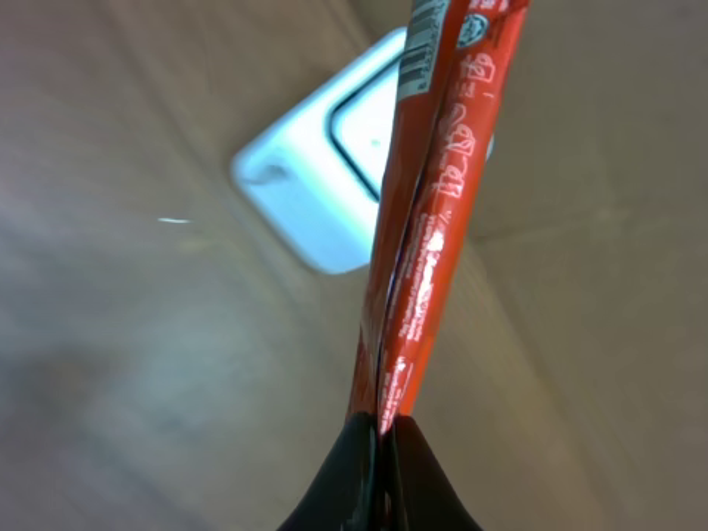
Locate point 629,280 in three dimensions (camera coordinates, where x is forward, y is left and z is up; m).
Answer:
(0.330, -0.198, -0.011)

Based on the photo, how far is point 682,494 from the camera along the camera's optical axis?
1.306ft

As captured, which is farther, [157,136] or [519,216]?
[519,216]

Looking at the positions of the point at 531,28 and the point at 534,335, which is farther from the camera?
the point at 534,335

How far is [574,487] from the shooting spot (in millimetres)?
410

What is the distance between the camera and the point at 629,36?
25.2 centimetres

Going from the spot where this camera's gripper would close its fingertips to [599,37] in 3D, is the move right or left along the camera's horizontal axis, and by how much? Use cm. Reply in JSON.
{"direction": "right", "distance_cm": 13.5}

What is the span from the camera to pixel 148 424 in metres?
0.247

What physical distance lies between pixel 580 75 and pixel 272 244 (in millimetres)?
215

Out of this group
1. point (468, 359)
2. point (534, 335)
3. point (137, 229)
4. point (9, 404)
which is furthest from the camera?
point (534, 335)

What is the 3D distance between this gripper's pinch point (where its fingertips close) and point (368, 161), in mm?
185

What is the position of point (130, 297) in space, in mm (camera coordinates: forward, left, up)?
(251, 113, -16)

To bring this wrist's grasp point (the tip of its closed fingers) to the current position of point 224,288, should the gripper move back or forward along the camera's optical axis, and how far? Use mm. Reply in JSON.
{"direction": "forward", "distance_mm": 181}

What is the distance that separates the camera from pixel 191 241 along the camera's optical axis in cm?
27.0

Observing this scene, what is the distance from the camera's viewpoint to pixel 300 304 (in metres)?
0.298

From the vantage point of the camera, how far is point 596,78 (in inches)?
10.86

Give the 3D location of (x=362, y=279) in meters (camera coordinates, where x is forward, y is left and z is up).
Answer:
(0.324, -0.006, -0.009)

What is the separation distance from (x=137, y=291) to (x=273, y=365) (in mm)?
84

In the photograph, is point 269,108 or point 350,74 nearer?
point 350,74

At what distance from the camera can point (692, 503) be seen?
395 mm

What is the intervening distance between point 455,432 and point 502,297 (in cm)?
11.8

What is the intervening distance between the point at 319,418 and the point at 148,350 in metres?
0.107

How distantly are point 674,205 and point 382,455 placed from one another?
28.6cm

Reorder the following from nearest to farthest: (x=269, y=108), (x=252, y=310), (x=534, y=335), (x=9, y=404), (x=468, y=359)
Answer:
1. (x=9, y=404)
2. (x=252, y=310)
3. (x=269, y=108)
4. (x=468, y=359)
5. (x=534, y=335)

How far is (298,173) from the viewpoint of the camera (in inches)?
10.35

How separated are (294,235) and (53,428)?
0.503ft

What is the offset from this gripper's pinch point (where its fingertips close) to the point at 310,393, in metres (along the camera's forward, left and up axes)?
(0.199, 0.033, -0.043)
